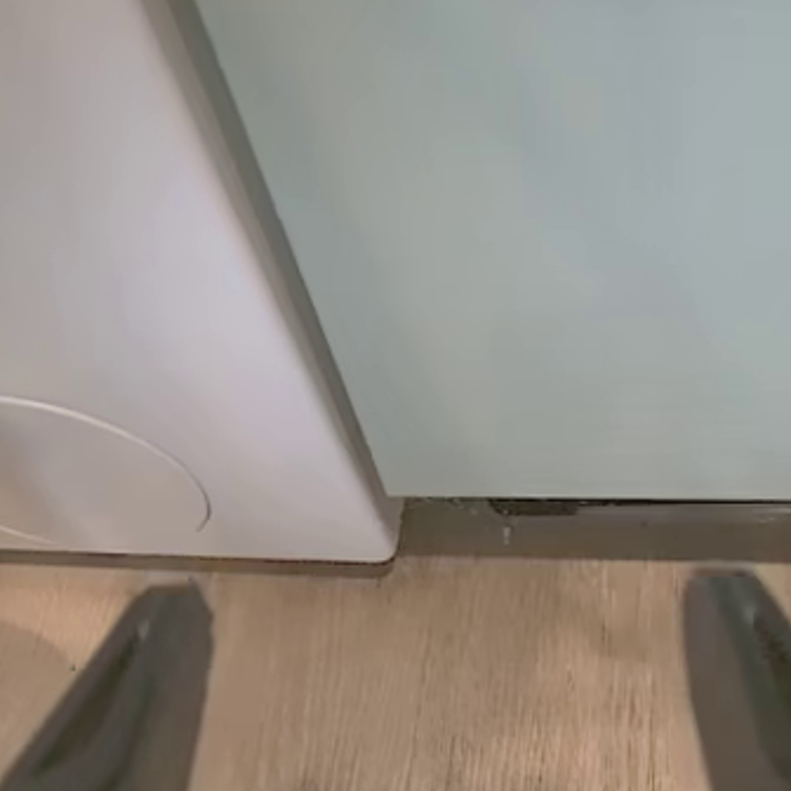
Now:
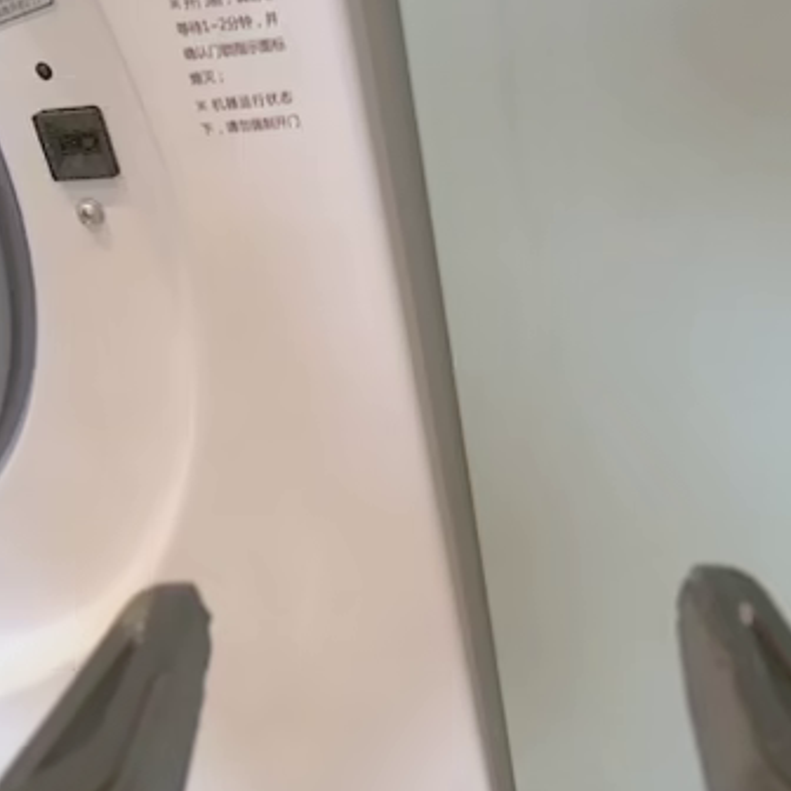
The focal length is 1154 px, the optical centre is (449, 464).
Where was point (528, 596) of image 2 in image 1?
out of view
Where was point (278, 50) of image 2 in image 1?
out of view
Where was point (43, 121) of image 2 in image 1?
out of view
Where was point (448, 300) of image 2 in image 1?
out of view
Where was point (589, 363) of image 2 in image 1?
out of view
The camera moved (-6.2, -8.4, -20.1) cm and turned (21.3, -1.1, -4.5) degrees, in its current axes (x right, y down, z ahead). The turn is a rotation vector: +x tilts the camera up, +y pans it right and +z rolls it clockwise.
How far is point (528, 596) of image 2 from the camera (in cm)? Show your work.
Same point in image 1: out of view, so can't triangulate
Depth by eye ≈ 40.6 cm
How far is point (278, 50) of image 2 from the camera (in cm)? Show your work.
Same point in image 1: out of view, so can't triangulate
Depth by eye ≈ 29.9 cm
